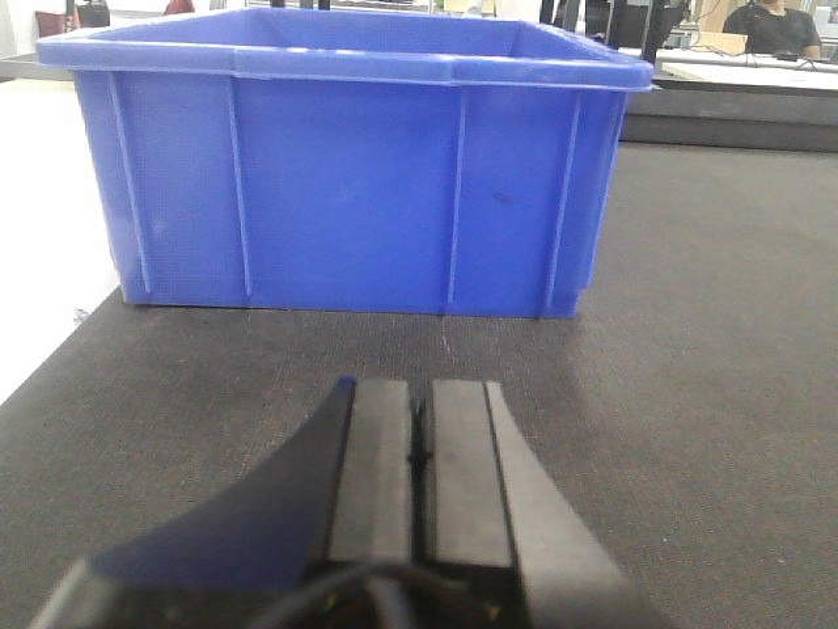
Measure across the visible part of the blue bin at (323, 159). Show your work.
True span ≈ 31.3 cm
Endpoints: (91, 152), (612, 169)
Span in pixels = sqrt((612 - 91)^2 + (169 - 152)^2) = 521 px
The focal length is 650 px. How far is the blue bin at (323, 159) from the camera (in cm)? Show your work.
Depth = focal length * true span / span in pixels = 650 * 31.3 / 521 = 39.0 cm
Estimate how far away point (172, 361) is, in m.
0.378
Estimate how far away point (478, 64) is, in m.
0.357
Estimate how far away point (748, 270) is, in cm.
55.7
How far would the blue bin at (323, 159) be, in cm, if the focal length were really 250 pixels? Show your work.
Depth = focal length * true span / span in pixels = 250 * 31.3 / 521 = 15.0 cm
